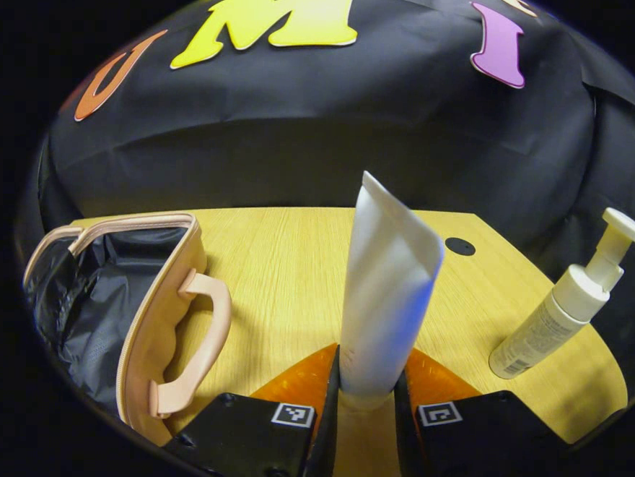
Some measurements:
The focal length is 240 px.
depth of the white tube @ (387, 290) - 7 cm
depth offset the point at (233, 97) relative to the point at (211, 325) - 16 cm
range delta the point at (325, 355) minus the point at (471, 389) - 6 cm
